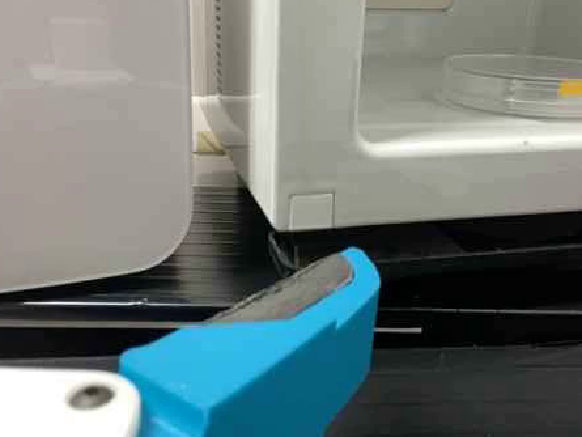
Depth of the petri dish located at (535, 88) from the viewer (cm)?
roughly 28 centimeters
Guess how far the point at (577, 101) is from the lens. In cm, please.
roughly 28 centimeters
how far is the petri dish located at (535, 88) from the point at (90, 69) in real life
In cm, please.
roughly 20 centimeters
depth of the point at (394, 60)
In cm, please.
roughly 47 centimeters
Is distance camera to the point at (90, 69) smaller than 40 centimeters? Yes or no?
yes
